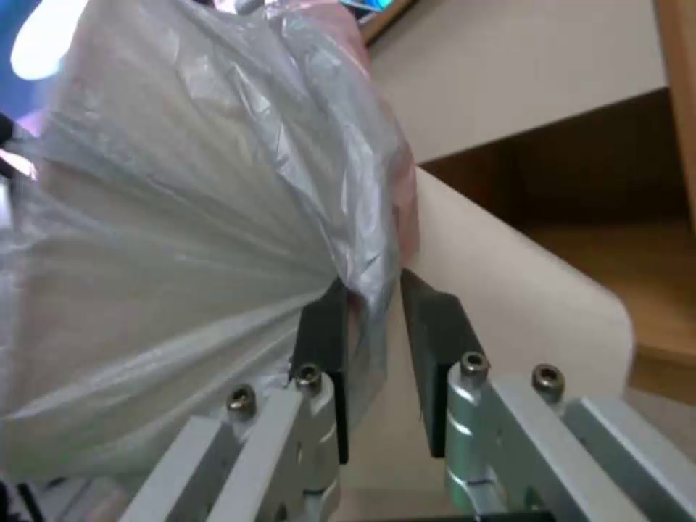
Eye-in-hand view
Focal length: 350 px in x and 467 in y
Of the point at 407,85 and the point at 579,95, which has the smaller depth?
The point at 579,95.

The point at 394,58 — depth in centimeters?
Around 48.6 centimeters.

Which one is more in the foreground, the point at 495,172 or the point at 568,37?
The point at 568,37.

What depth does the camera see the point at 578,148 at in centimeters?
Around 66.3 centimeters.

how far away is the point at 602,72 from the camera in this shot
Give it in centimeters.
Around 32.2 centimeters.

